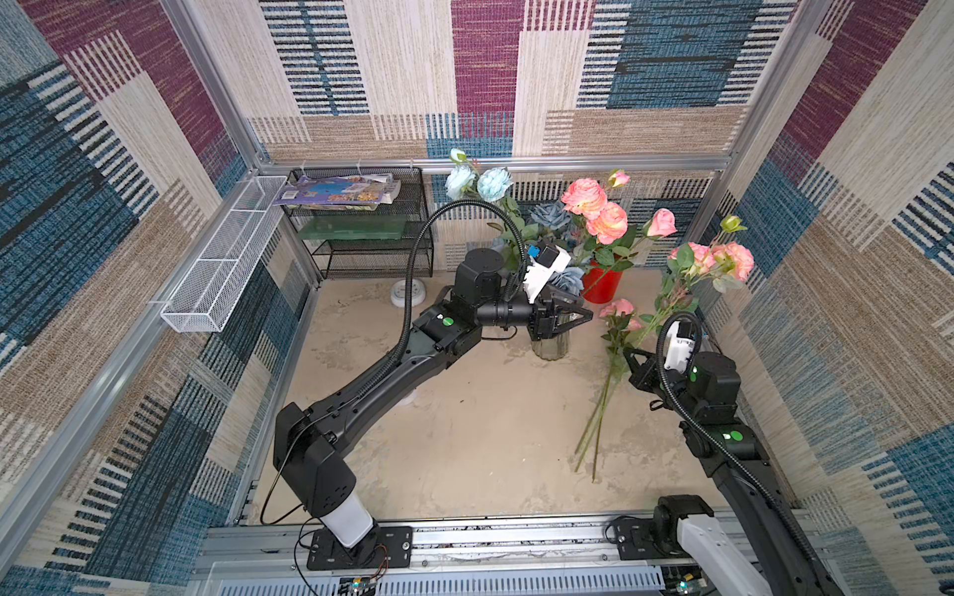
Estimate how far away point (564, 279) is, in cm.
73.1
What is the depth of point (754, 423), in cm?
93.8
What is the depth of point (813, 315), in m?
0.755
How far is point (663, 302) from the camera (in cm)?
72.8
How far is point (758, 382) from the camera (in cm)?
91.3
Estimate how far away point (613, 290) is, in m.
1.146
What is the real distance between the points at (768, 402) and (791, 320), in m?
0.207
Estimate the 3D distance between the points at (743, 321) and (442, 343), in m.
0.848
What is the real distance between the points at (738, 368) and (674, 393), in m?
0.487
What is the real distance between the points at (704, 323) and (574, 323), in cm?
73.5
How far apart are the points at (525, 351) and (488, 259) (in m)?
0.547
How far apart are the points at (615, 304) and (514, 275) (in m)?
0.600
